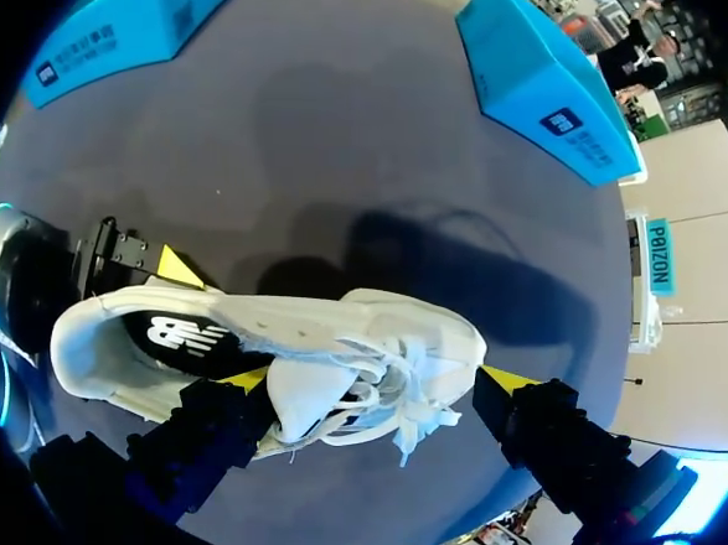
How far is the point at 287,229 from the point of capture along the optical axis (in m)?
0.20

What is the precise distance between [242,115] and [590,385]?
27.56 inches

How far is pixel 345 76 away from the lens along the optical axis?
8.88 inches

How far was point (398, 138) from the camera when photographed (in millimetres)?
237

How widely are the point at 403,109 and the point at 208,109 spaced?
0.20 m

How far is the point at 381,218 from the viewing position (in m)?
0.23

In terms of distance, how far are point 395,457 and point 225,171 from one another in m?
0.31

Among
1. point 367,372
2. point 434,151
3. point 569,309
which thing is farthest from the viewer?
point 569,309

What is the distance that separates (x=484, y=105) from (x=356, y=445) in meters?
0.43

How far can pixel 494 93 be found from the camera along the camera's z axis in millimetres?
252

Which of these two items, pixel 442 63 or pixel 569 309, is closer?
pixel 442 63

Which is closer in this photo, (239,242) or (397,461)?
(239,242)

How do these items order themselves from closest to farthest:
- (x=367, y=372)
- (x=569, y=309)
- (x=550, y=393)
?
(x=550, y=393)
(x=367, y=372)
(x=569, y=309)

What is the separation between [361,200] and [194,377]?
193 millimetres

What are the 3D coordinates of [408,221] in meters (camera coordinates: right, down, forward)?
(0.041, -0.047, 0.233)

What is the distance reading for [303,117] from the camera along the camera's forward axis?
209 millimetres

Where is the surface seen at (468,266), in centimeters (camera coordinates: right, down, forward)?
(10.5, -0.6, 25.0)

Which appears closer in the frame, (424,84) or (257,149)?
(257,149)

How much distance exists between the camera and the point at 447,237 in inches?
9.64

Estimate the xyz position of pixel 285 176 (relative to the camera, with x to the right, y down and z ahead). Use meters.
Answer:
(-0.066, -0.080, 0.202)

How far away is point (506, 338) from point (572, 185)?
13.12 inches

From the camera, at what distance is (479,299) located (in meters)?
0.25

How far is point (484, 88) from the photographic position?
0.883ft
